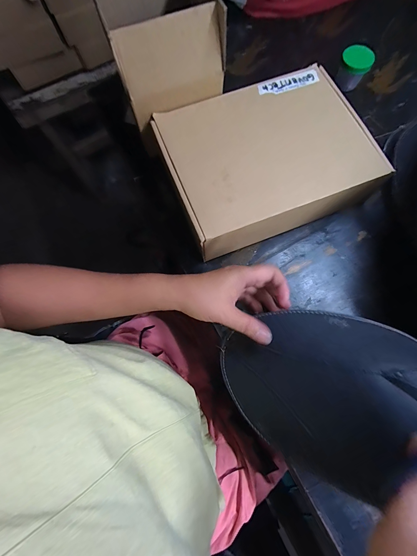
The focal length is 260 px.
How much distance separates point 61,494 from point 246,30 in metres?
0.735

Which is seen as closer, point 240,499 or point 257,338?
point 257,338

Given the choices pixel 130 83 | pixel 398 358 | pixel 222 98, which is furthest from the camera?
pixel 222 98

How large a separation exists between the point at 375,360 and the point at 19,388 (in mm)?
290

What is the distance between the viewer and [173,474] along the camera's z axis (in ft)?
0.817

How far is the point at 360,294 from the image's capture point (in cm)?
35.7

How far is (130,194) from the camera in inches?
52.22

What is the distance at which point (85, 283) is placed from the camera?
0.294 m

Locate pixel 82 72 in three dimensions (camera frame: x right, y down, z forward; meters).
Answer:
(-0.405, -0.662, 0.826)

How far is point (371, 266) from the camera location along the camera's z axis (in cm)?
36.9

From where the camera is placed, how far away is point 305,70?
376 mm

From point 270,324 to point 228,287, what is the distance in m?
0.070

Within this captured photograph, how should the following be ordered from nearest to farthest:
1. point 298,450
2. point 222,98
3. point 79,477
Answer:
point 79,477
point 298,450
point 222,98

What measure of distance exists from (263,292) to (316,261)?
9.9 cm

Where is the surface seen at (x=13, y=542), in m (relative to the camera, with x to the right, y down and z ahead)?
(-0.094, 0.128, 0.124)

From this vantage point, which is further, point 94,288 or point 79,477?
point 94,288

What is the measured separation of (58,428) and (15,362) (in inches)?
2.05

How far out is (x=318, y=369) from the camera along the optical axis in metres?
0.260

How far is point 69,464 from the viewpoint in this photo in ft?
0.539

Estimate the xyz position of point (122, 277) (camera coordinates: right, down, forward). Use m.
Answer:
(-0.100, -0.001, 0.299)

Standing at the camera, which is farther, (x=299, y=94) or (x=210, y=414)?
(x=210, y=414)

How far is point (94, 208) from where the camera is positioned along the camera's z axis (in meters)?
1.366

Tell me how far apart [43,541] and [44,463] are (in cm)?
3.6
